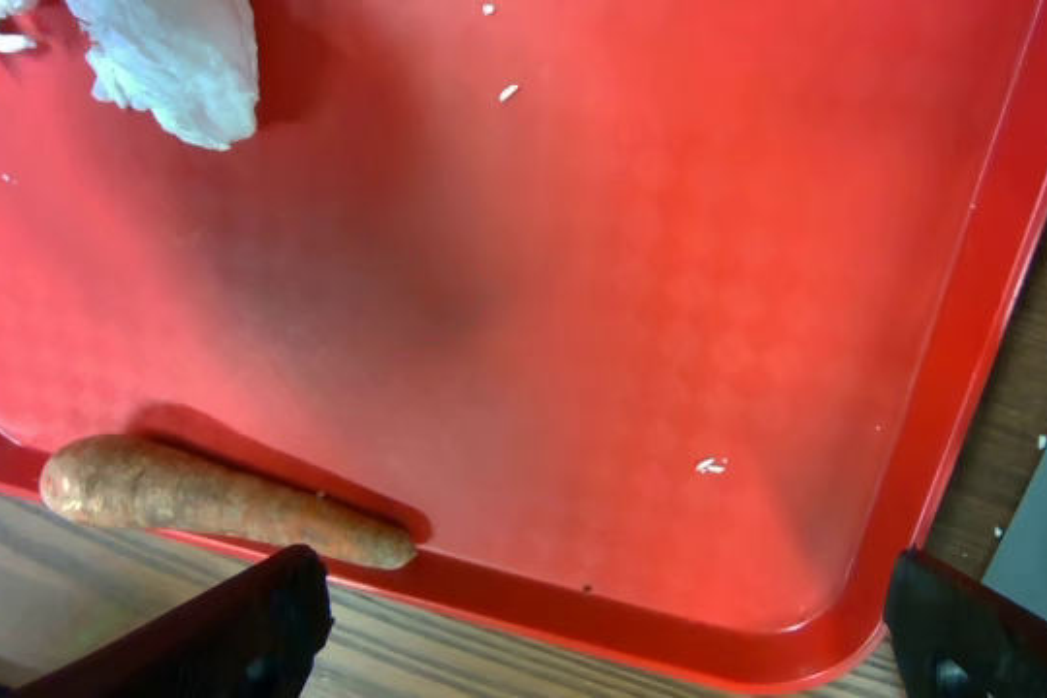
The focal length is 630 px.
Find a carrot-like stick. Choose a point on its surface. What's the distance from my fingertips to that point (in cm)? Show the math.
Where the fingertips would meet: pixel (603, 578), depth ≈ 9.5 cm
Carrot-like stick: pixel (121, 481), depth ≈ 23.5 cm
Ahead = object depth - fingertip depth = 23.5 - 9.5 = 14.0 cm
Right of the fingertips ≈ -18.2 cm
Down from the fingertips ≈ 1.6 cm
Total distance = √(ahead² + right² + down²) = √(14.0² + (-18.2)² + 1.6²) = 23.0 cm
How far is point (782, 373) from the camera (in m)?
0.206
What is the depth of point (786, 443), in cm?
21.3
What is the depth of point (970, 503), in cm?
21.1
